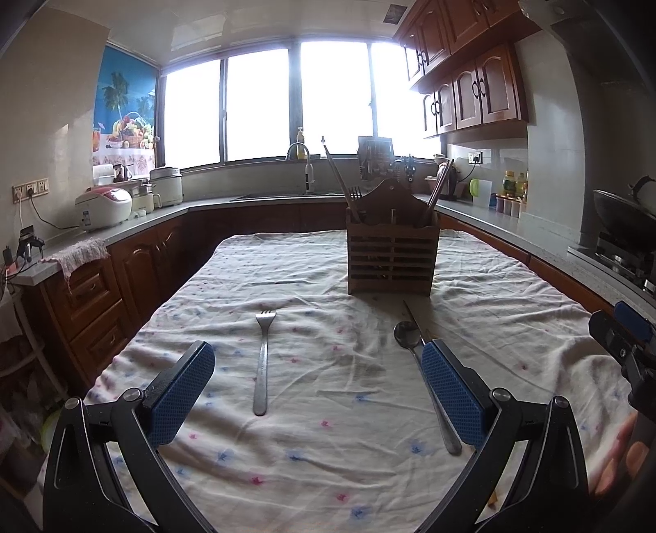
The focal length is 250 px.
Between the metal spoon at (x=406, y=334) and the sink tap at (x=306, y=164), the one closer to the camera is the metal spoon.
The depth at the white flowered tablecloth at (x=328, y=451) is 159mm.
When the metal fork at (x=263, y=361) and the wooden slatted utensil holder at (x=392, y=254) are compared by distance to the camera, the closer is the metal fork.
From where the picture was taken, the spot at (x=436, y=216) is about 351mm away.
The camera is separated from the spot at (x=284, y=171) by 1863mm.
